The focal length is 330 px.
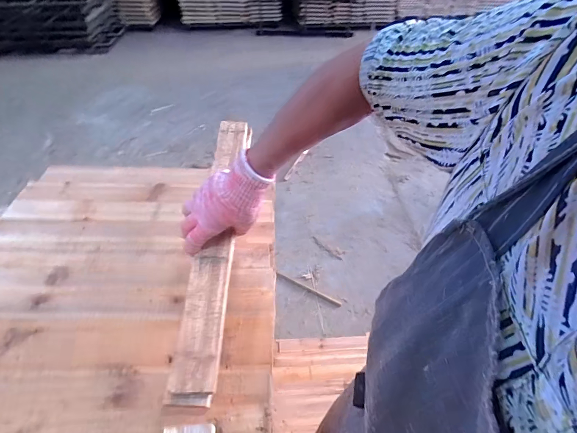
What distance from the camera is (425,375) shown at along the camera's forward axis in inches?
8.59

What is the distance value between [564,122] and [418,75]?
0.147 m

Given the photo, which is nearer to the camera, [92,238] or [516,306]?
[516,306]

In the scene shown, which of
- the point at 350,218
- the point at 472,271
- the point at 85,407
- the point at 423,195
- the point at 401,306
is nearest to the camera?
the point at 472,271

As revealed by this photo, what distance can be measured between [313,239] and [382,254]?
41.8cm

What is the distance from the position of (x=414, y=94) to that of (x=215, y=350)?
0.356 m

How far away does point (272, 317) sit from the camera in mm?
494

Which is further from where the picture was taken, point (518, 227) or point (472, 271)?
point (472, 271)

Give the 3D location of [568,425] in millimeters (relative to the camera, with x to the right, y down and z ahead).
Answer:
(111, 83, 133)

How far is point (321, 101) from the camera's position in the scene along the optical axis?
0.398 meters

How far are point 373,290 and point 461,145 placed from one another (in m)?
1.634

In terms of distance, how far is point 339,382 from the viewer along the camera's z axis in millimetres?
1209

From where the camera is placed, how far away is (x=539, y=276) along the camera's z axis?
15.4 cm

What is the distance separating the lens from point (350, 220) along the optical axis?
2.185 meters

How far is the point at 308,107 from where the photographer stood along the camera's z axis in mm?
402

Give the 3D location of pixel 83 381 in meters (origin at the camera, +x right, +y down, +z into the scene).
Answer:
(-0.263, 0.210, 0.428)

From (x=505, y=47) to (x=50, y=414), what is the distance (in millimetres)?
580

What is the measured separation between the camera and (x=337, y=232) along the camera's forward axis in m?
2.103

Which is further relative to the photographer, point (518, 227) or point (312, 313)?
point (312, 313)

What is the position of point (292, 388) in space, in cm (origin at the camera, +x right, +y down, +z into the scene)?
(1.3, 62.4, 121.4)

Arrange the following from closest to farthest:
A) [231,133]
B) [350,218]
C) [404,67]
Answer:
[404,67] < [231,133] < [350,218]

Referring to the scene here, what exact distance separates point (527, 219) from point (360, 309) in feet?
5.434

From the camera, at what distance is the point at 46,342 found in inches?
18.04
